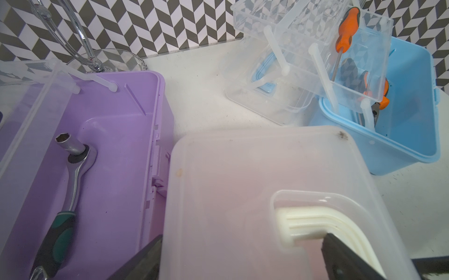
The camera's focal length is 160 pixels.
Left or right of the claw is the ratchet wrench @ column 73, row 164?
Should be left.
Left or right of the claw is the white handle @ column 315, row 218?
Should be right.
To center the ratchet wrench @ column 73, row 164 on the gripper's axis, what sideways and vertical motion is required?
It's 219 mm to the left and 29 mm down in the gripper's frame.
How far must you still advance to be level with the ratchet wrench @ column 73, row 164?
Close to 119 mm.
